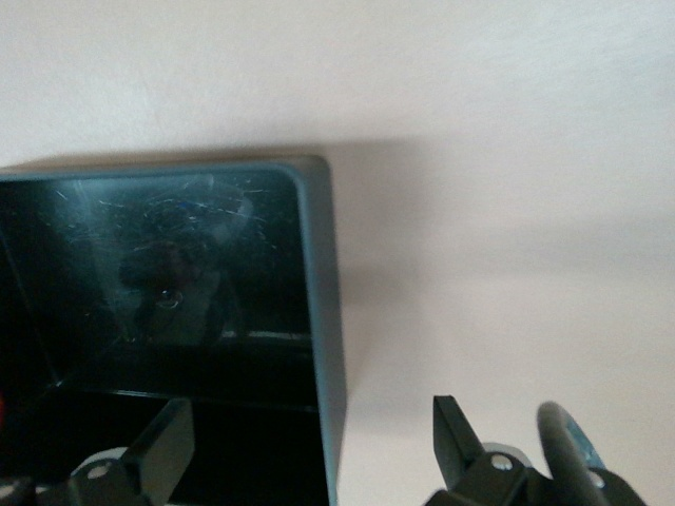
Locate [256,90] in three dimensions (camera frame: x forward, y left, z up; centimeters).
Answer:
(27.5, 5.6, 11.2)

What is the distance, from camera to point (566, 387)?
1.009 feet

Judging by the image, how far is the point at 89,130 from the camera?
0.306 m

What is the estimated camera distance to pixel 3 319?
0.341m

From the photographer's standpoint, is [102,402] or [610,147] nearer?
[610,147]

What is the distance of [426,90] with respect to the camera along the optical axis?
0.255 metres

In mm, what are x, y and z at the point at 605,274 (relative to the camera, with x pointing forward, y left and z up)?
(273, -179, -13)

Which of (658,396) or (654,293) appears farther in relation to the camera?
(658,396)

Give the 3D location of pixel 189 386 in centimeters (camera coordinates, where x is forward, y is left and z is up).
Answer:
(35.8, 13.3, -11.6)

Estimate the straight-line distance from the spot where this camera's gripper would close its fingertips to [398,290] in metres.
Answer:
0.156

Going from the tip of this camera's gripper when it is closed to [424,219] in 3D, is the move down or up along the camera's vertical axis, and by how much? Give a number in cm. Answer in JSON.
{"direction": "up", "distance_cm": 8.4}

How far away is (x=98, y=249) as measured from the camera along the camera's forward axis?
0.329m

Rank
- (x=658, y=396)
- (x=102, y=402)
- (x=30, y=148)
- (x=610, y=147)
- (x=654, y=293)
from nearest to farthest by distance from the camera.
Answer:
(x=610, y=147) < (x=654, y=293) < (x=658, y=396) < (x=30, y=148) < (x=102, y=402)

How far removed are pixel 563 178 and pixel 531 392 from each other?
166mm

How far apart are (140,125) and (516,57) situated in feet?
0.849

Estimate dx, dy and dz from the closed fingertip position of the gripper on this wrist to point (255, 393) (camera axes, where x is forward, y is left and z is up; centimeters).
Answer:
(18.4, 6.1, -5.9)

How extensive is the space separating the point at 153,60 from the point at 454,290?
0.267m

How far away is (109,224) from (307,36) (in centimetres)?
20.7

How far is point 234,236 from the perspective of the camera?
0.990 ft

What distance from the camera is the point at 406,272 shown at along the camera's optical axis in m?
0.300

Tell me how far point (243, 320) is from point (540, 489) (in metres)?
0.262

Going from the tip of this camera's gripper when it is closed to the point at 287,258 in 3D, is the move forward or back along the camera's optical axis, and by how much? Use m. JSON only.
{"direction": "forward", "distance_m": 0.137}

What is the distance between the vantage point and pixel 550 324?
29.3cm

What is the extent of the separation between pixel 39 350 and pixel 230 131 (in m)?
0.274

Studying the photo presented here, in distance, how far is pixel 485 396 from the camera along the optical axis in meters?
0.324

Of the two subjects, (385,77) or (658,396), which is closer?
(385,77)

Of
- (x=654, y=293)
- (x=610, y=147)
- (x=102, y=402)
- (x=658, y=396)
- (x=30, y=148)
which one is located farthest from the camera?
(x=102, y=402)
